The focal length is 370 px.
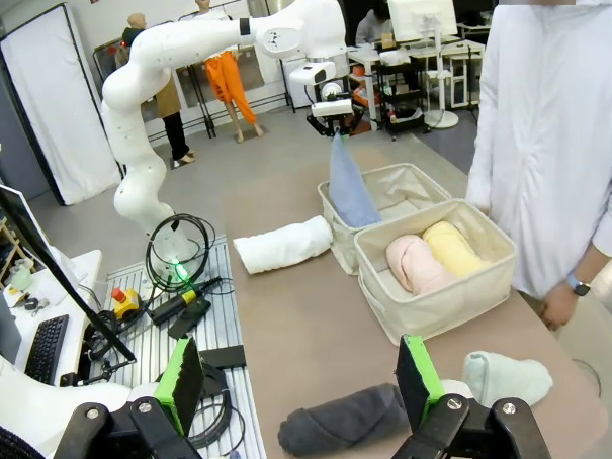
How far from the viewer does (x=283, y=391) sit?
644mm

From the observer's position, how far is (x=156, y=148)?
162.30 inches

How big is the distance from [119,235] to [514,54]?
10.133 ft

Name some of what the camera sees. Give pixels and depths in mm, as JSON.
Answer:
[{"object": "dark grey roll", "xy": [346, 419], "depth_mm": 516}, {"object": "metal grate", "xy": [207, 318], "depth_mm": 1014}]

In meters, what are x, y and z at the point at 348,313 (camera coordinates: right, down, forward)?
(0.091, 0.180, 0.765)

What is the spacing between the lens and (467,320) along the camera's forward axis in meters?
0.68

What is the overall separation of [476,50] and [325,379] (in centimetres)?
366.5

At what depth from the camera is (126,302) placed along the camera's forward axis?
102.4cm

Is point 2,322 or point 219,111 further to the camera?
point 219,111

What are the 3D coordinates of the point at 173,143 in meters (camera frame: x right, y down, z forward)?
(-1.342, -0.882, 3.495)

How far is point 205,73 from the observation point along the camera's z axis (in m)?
3.84

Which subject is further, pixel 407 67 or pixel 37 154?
pixel 37 154

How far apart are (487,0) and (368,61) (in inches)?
107.48

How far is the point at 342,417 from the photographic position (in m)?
0.52

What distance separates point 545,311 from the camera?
689mm

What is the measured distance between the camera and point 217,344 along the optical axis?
3.072 feet

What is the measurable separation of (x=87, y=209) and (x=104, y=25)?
6.705 ft

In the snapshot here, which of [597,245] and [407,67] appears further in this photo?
[407,67]
